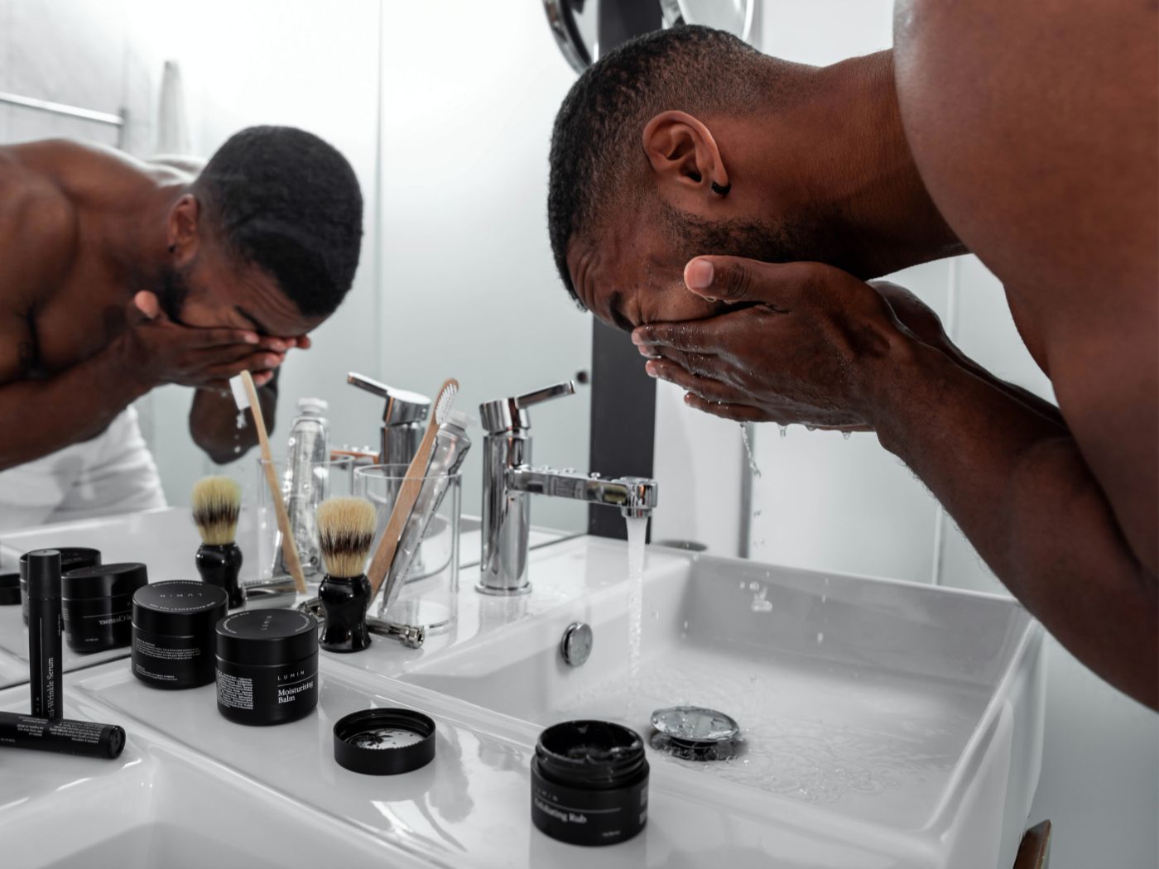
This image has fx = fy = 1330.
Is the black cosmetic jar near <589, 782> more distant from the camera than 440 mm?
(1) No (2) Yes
2
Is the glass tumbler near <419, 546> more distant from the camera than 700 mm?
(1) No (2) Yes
2
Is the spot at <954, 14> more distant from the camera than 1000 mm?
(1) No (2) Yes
1
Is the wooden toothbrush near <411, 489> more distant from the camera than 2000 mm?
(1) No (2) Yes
1
